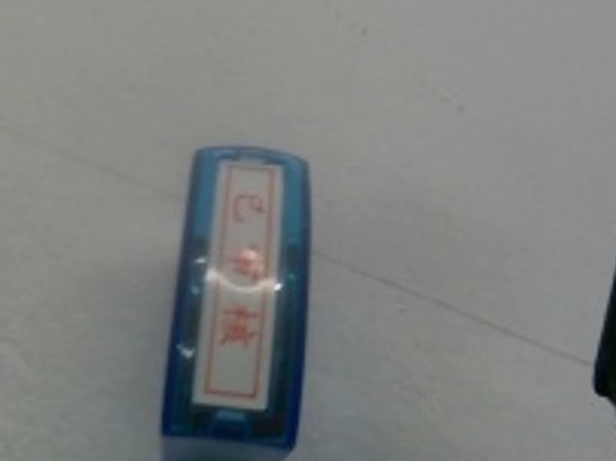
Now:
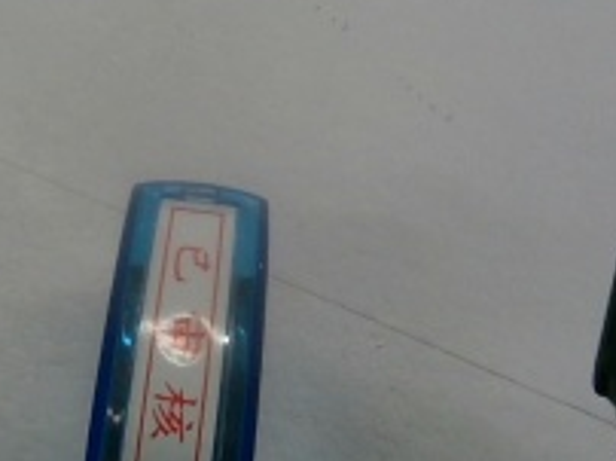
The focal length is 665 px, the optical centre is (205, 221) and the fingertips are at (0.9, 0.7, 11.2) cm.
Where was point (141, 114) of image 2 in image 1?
[185, 108]
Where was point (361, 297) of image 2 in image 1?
[386, 267]
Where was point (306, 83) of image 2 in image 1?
[331, 80]
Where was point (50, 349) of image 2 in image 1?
[109, 314]
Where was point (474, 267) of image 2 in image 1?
[488, 240]
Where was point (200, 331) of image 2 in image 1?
[258, 262]
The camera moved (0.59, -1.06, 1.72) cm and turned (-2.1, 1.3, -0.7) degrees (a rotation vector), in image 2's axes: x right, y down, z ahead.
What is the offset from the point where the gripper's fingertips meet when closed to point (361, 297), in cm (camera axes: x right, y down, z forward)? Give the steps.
Match in image 1: (386, 267)
Lens distortion: small
Without the rotation = (386, 267) rotated by (2.1, -1.3, 0.7) degrees = (369, 244)
Disparity in y = 244 - 297 = -53 px
Pixels from centre = 244 - 221 = 23 px
Depth = (focal length * move down - pixels from centre * move ahead) / disparity = (665 * (-1.06) - 23 * 1.72) / (-53) = (-704.9 - 39.56) / (-53) = -744.46 / (-53) = 14.0 cm
Right of the camera = (x - centre x) * depth / focal length = (361 - 205) * 14.0 / 665 = 3.3 cm
Down from the camera = (y - centre y) * depth / focal length = (297 - 221) * 14.0 / 665 = 1.6 cm
From the fingertips = (right, down, depth) - fingertips = (3.3, 1.6, 14.0) - (0.9, 0.7, 11.2) = (2.4, 0.9, 2.8) cm
Would closing now pinch that exact spot? no
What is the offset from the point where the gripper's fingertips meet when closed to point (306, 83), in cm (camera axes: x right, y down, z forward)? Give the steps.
Match in image 1: (331, 80)
Lens distortion: small
Without the rotation = (331, 80) rotated by (2.1, -1.3, 0.7) degrees = (318, 56)
Disparity in y = 56 - 83 = -27 px
Pixels from centre = 56 - 221 = -165 px
Depth = (focal length * move down - pixels from centre * move ahead) / disparity = (665 * (-1.06) - (-165) * 1.72) / (-27) = (-704.9 - (-283.8)) / (-27) = -421.1 / (-27) = 15.6 cm
Right of the camera = (x - centre x) * depth / focal length = (306 - 205) * 15.6 / 665 = 2.4 cm
Down from the camera = (y - centre y) * depth / focal length = (83 - 221) * 15.6 / 665 = -3.2 cm
From the fingertips = (right, down, depth) - fingertips = (2.4, -3.2, 15.6) - (0.9, 0.7, 11.2) = (1.5, -3.9, 4.4) cm
Would closing now pinch that exact spot? no
